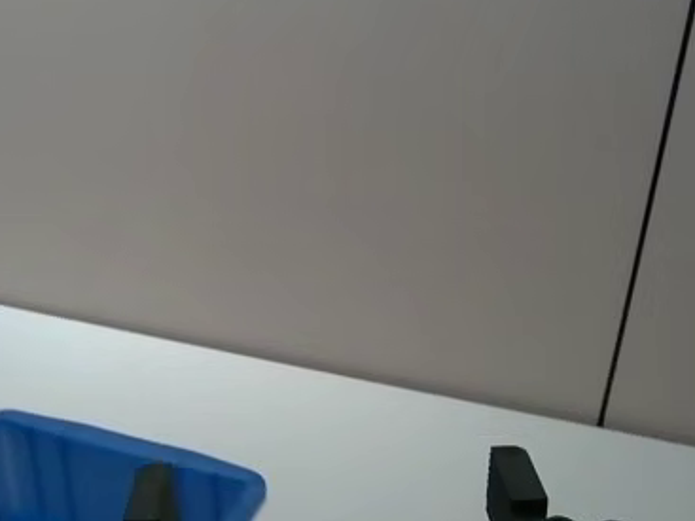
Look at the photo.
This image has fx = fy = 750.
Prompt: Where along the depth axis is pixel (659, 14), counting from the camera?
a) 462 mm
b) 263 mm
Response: a

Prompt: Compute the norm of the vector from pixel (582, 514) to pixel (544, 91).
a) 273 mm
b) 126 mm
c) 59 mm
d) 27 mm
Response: a

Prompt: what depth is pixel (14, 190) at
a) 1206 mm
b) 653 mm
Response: b

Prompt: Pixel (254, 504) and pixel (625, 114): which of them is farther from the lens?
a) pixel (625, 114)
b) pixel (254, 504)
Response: a

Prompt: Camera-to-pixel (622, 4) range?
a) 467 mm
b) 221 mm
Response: a

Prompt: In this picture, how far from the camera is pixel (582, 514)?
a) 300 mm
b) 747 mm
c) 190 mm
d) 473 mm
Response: d

